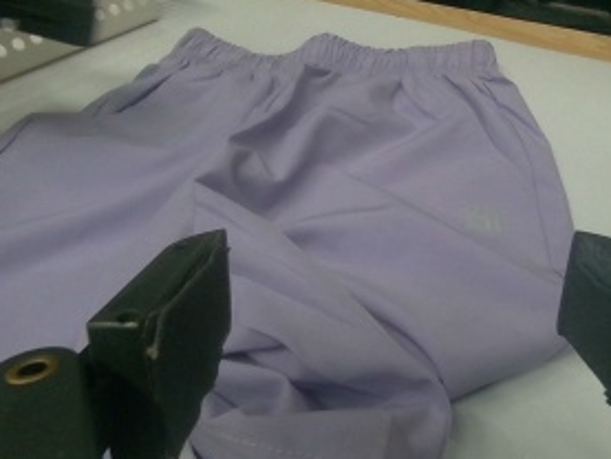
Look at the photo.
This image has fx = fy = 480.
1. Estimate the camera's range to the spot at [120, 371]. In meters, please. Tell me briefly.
It's roughly 0.065 metres from the lens.
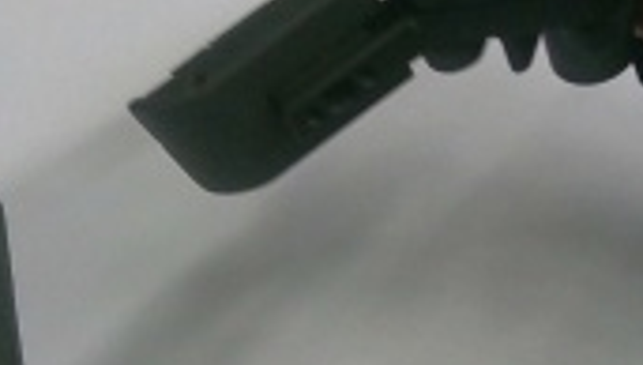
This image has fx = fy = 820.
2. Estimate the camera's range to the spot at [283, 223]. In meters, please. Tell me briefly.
It's roughly 0.322 metres from the lens.
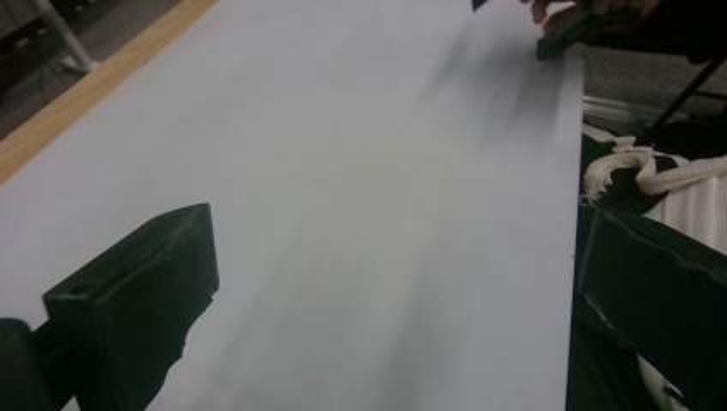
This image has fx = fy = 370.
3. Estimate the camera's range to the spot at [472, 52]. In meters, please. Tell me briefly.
It's roughly 0.427 metres from the lens.
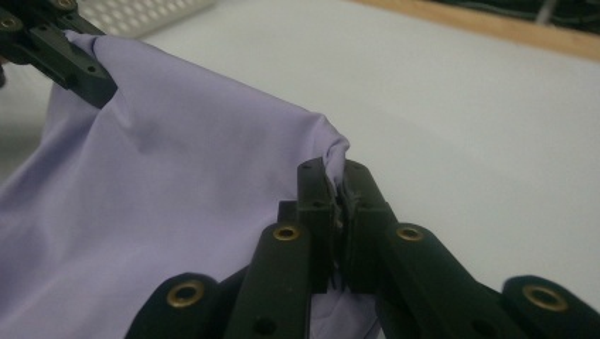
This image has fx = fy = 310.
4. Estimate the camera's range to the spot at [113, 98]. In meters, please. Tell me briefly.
It's roughly 0.173 metres from the lens.
